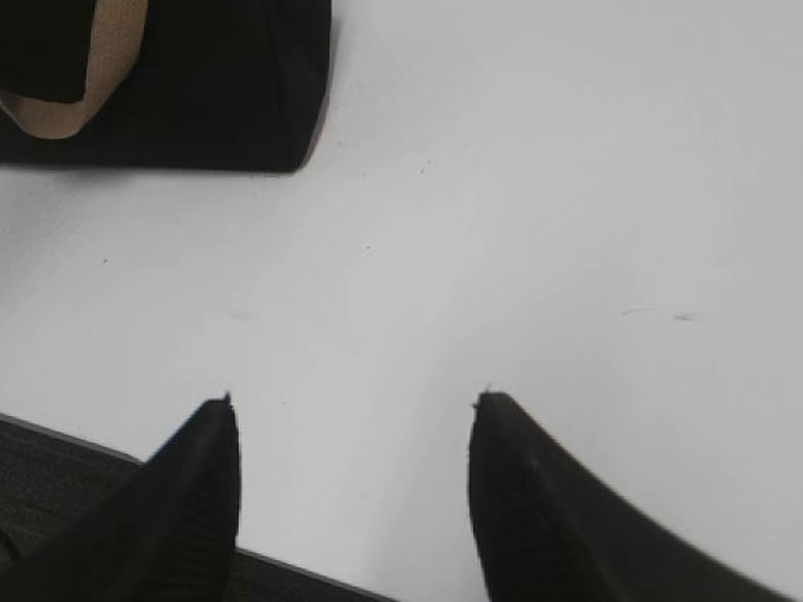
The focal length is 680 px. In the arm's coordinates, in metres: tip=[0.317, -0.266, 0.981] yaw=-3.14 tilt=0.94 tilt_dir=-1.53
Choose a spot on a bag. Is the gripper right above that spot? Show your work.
Bag: pixel (124, 84)
Going straight down, the gripper lands at: (372, 600)
Gap right in the picture ≈ -0.125 m
Gap up in the picture ≈ 0.250 m
Picture right, in the arm's axes = (cos(yaw), sin(yaw)) = (cos(-3.14), sin(-3.14)) = (-1.000, -0.002)
Picture up, in the arm's axes = (-sin(yaw), cos(yaw)) = (0.002, -1.000)
Move = gap right · picture right + gap up · picture up = -0.125 · (-1.000, -0.002) + 0.250 · (0.002, -1.000) = (0.126, -0.250) m
Goal = tip + move = (0.317, -0.266) + (0.126, -0.250) = (0.443, -0.516) m
Distance to move = √(0.126² + (-0.250)²) = 0.280 m
Lined up (within 0.02 m)? 0.280 ≥ 0.02, so no
